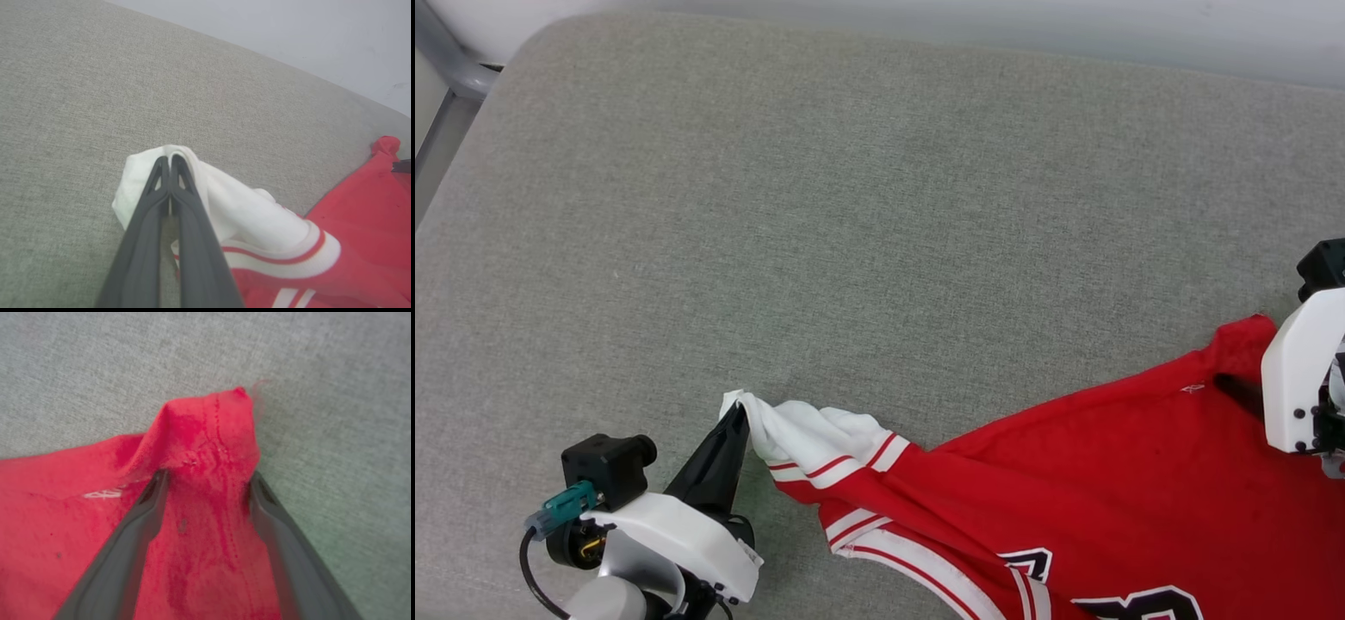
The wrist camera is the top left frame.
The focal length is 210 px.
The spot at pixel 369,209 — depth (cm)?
It's 23.0 cm away.

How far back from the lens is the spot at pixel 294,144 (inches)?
Around 9.5 in.

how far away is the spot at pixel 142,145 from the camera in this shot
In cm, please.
16.1 cm, roughly.

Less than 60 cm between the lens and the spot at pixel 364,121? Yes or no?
yes

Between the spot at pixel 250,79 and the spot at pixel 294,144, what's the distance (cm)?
Best guess: 11.2 cm.

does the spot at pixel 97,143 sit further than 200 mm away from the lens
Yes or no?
no

